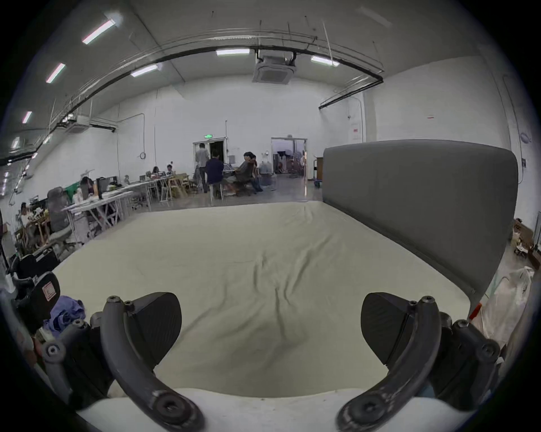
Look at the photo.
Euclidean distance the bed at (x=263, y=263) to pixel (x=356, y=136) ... 8.3 meters.
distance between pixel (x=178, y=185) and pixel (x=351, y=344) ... 5.4 meters.
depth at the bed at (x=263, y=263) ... 0.6 meters.
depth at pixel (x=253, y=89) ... 5.6 meters.
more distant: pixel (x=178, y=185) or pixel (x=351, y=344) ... Pixel (x=178, y=185).
